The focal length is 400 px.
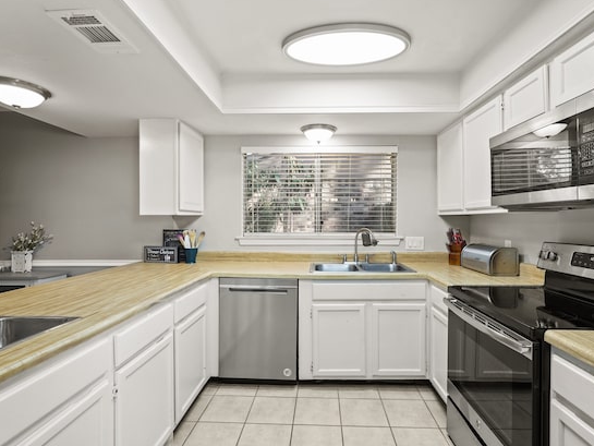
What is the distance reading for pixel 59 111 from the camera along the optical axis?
2769 millimetres

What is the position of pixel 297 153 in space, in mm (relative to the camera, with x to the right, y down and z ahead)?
(4, -621, 3537)

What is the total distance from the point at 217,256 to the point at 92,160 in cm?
139

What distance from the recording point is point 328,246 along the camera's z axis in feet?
11.5

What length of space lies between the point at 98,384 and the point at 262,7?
5.92 ft

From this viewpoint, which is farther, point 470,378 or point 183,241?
point 183,241

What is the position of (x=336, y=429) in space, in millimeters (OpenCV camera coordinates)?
(229, 1191, 2277)

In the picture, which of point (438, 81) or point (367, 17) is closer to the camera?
point (367, 17)

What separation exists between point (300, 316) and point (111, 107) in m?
1.92

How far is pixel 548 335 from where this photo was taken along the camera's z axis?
127 cm

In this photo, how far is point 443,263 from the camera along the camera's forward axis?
132 inches

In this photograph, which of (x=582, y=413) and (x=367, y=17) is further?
(x=367, y=17)

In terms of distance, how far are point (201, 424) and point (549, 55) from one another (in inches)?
106

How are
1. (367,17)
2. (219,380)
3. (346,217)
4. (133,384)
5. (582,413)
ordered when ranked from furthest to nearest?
(346,217) > (219,380) > (367,17) > (133,384) > (582,413)

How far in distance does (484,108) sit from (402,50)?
643 millimetres

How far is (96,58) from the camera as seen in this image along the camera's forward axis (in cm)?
189

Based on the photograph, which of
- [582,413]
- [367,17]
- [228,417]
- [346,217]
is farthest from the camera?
[346,217]

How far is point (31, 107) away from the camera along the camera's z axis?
2.33 meters

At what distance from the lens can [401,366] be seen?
2792 millimetres

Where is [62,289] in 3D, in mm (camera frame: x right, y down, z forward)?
(-1214, 346, 2104)

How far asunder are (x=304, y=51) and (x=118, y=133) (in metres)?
1.93

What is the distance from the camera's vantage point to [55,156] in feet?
11.7

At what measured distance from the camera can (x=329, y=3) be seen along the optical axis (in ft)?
6.34
